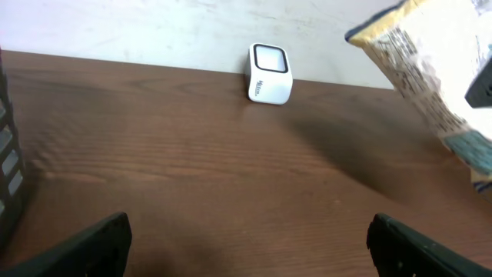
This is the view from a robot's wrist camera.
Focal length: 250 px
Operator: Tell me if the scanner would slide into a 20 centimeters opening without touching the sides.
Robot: yes
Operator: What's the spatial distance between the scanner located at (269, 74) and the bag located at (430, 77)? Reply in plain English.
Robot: That's roughly 30 centimeters.
